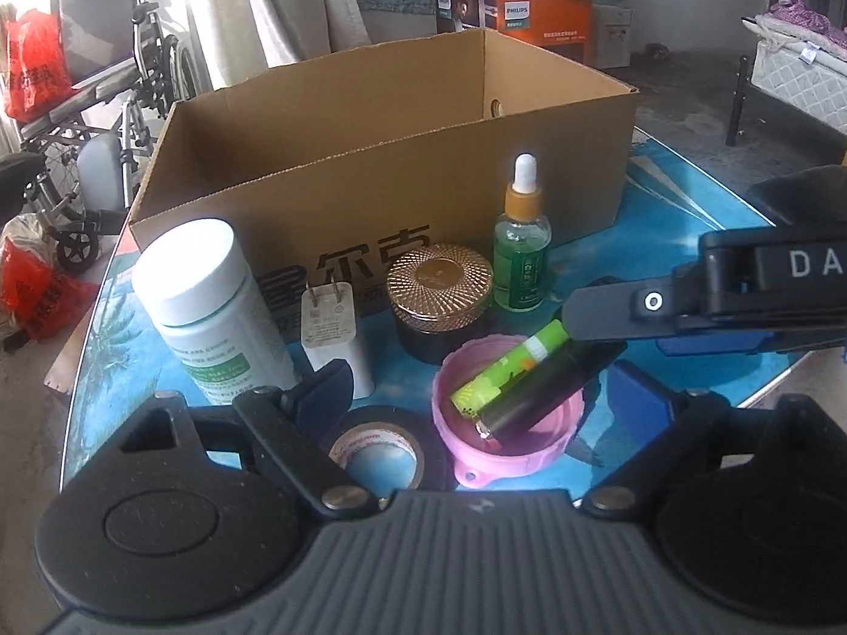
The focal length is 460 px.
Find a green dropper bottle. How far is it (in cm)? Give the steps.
Pixel: (521, 236)
Edges: (494, 231), (551, 233)
Size in the image = √((551 - 494)² + (233 - 231)²) = 57 px
True size ≈ 3.3 cm
Distance = focal length × true size / size in the image = 460 × 3.3 / 57 = 26.6 cm
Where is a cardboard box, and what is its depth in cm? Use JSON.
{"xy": [342, 162], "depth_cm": 21.3}
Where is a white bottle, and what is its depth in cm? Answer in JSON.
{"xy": [194, 282], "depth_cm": 15.3}
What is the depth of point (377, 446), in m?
0.218
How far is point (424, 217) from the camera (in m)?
0.258
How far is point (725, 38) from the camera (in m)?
2.892
